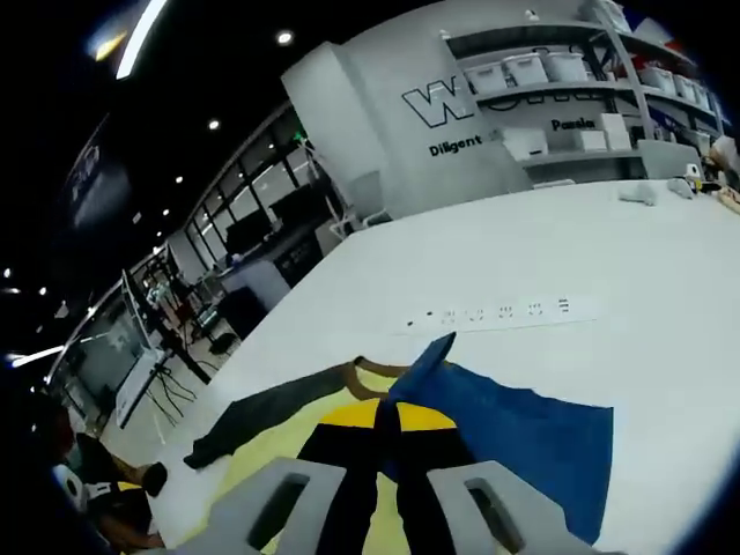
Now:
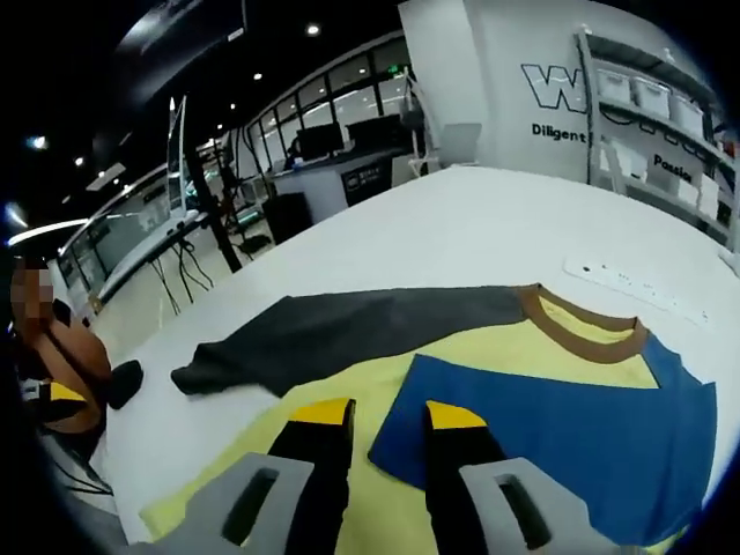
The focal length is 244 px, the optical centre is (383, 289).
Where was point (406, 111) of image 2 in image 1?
[314, 180]
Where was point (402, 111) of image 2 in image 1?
[311, 180]
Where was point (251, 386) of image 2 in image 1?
[224, 455]
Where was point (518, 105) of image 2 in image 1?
[411, 135]
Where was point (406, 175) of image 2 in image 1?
[332, 241]
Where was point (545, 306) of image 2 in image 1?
[358, 373]
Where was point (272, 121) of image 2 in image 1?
[204, 217]
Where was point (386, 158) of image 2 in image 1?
[309, 232]
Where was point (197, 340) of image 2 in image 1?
[192, 439]
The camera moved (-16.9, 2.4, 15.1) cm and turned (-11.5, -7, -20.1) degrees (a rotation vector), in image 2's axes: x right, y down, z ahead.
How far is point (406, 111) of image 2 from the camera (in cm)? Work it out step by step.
In image 1: (314, 180)
Lens distortion: too large to triangulate
Depth: about 186.9 cm
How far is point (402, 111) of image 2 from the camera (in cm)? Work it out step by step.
In image 1: (311, 180)
Lens distortion: too large to triangulate
Depth: about 189.3 cm
